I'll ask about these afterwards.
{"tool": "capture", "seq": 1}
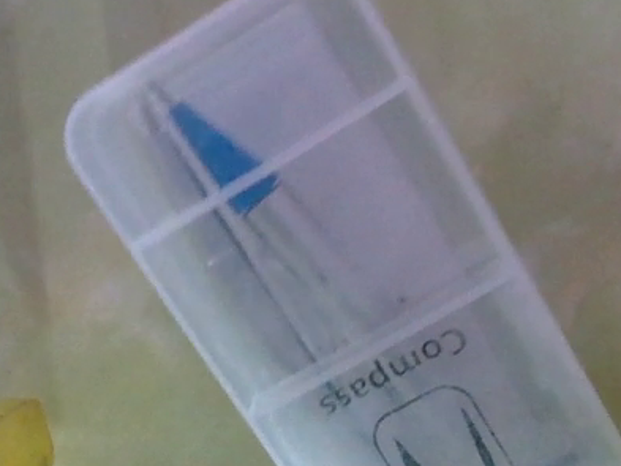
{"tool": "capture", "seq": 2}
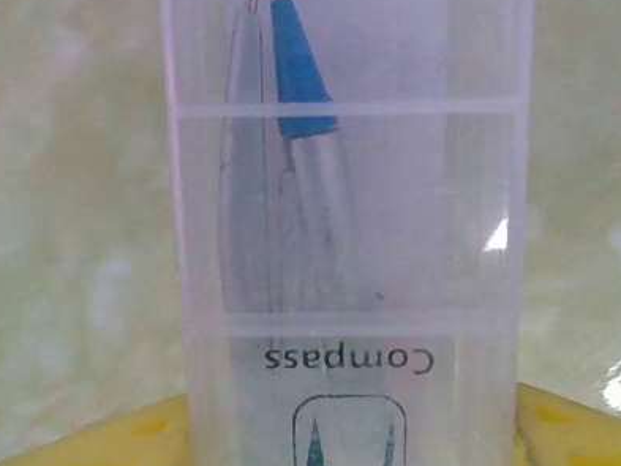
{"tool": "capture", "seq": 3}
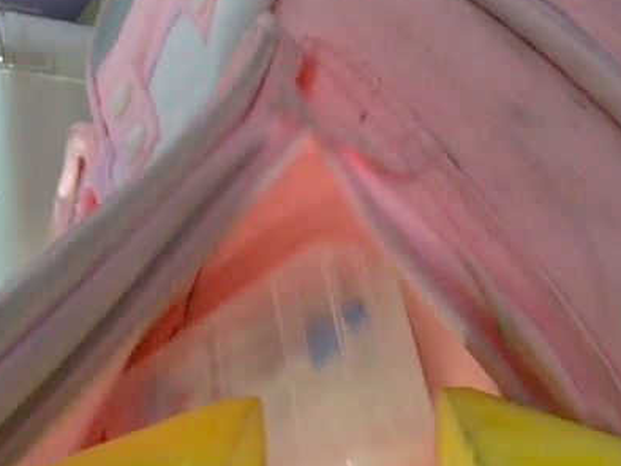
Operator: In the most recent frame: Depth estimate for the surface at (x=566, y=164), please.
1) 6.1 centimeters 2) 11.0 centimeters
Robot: 2
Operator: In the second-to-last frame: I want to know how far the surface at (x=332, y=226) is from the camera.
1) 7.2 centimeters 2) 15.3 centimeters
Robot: 1
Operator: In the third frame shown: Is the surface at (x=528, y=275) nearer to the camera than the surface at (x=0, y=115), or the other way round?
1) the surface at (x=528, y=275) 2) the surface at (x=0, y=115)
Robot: 1
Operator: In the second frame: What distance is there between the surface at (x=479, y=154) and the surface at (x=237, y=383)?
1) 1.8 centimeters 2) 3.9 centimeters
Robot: 2
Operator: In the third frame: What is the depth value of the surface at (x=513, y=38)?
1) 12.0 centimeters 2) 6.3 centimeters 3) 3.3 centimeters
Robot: 1
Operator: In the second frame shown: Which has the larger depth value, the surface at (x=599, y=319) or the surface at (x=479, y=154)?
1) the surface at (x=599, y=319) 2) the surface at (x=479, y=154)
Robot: 1
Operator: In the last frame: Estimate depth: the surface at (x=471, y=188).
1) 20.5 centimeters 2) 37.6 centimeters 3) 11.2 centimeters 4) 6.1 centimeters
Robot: 3
